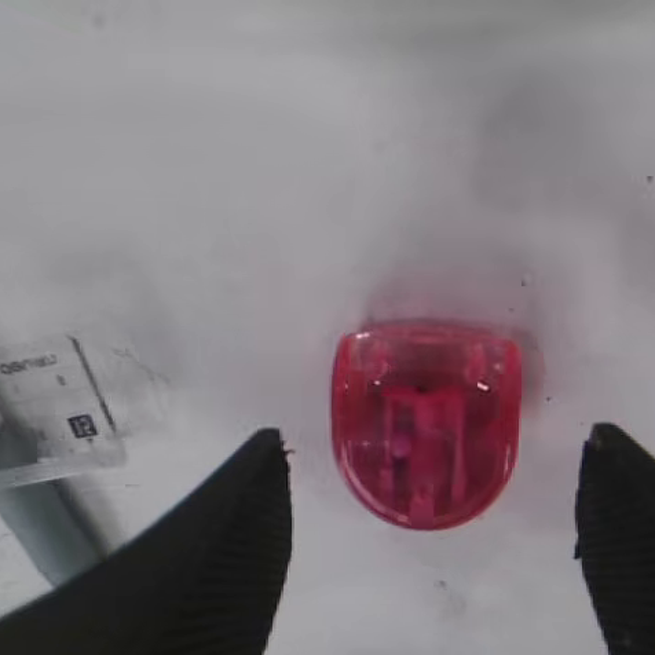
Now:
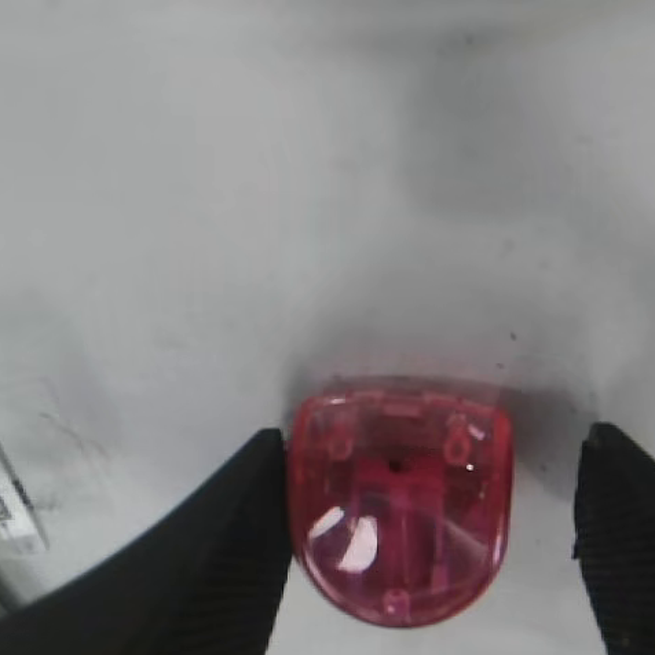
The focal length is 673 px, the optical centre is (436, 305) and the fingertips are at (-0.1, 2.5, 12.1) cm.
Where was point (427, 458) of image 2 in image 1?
[449, 381]
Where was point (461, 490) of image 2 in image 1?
[478, 409]
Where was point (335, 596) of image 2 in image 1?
[369, 499]
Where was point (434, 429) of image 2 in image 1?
[455, 356]
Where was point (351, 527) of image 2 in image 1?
[384, 438]
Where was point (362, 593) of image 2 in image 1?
[393, 497]
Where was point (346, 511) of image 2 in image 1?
[379, 423]
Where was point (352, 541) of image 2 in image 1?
[385, 450]
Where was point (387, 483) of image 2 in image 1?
[414, 402]
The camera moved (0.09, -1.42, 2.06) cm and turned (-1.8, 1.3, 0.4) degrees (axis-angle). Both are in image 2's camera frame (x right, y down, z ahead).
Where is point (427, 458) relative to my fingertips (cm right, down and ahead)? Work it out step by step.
Match in image 1: (449, 381)
Lens distortion: small
Corrected for the turn = (449, 381) rotated by (1.8, -1.3, -0.4) degrees = (434, 360)
Shift in y = 360 - 458 = -98 px
Pixels from centre = 360 - 305 = 55 px
Depth = (focal length * move down - pixels from centre * move ahead) / shift = (673 * (-1.42) - 55 * 2.06) / (-98) = (-955.66 - 113.3) / (-98) = -1068.96 / (-98) = 10.9 cm
Right of the camera = (x - centre x) * depth / focal length = (427 - 436) * 10.9 / 673 = -0.1 cm
Down from the camera = (y - centre y) * depth / focal length = (458 - 305) * 10.9 / 673 = 2.5 cm
From the fingertips = (right, down, depth) - fingertips = (-0.1, 2.5, 10.9) - (-0.1, 2.5, 12.1) = (0.0, 0.0, -1.2) cm
Would closing now pinch that exact spot? yes
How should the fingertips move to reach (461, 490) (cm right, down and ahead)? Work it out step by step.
Match in image 1: (478, 409)
Lens distortion: small
Corrected for the turn = (478, 409) rotated by (1.8, -1.3, -0.4) degrees = (463, 387)
Shift in y = 387 - 490 = -103 px
Pixels from centre = 387 - 305 = 82 px
Depth = (focal length * move down - pixels from centre * move ahead) / shift = (673 * (-1.42) - 82 * 2.06) / (-103) = (-955.66 - 168.92) / (-103) = -1124.58 / (-103) = 10.9 cm
Right of the camera = (x - centre x) * depth / focal length = (461 - 436) * 10.9 / 673 = 0.4 cm
Down from the camera = (y - centre y) * depth / focal length = (490 - 305) * 10.9 / 673 = 3.0 cm
From the fingertips = (right, down, depth) - fingertips = (0.4, 3.0, 10.9) - (-0.1, 2.5, 12.1) = (0.5, 0.5, -1.2) cm
Would closing now pinch that exact spot? yes
